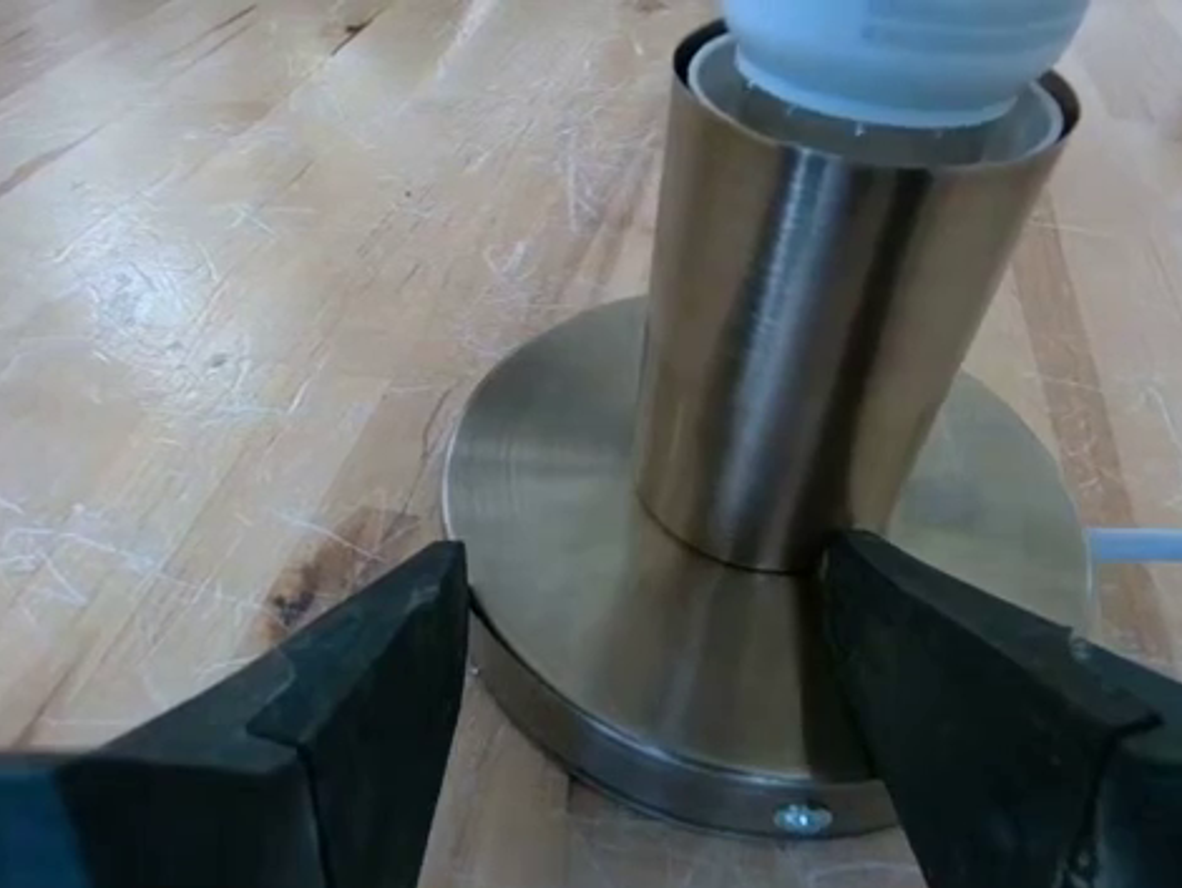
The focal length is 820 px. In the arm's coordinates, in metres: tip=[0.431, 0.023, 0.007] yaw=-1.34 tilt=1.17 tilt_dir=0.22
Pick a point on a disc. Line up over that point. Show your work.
Disc: pixel (604, 705)
Where the gripper would land: (650, 595)
Error right in the picture: about -0.006 m
Error up in the picture: about -0.018 m
Picture right, in the arm's axes = (cos(yaw), sin(yaw)) = (cos(-1.34), sin(-1.34)) = (0.229, -0.973)
Picture up, in the arm's axes = (-sin(yaw), cos(yaw)) = (0.973, 0.229)
Move = error right * picture right + error up * picture up = -0.006 * (0.229, -0.973) + (-0.018) * (0.973, 0.229) = (-0.019, 0.002) m
Goal = tip + move = (0.431, 0.023) + (-0.019, 0.002) = (0.412, 0.025) m
Length of the move = sqrt((-0.019)^2 + 0.002^2) = 0.019 m
Already lined up (within 0.02 m)? 0.019 < 0.02, so yes
